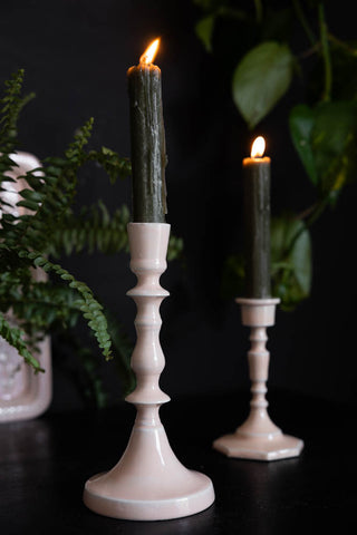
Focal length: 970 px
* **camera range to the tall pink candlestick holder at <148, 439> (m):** 0.668
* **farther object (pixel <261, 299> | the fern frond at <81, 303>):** pixel <261, 299>
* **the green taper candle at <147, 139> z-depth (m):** 0.659
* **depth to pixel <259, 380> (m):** 0.832
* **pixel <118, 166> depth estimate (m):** 0.734
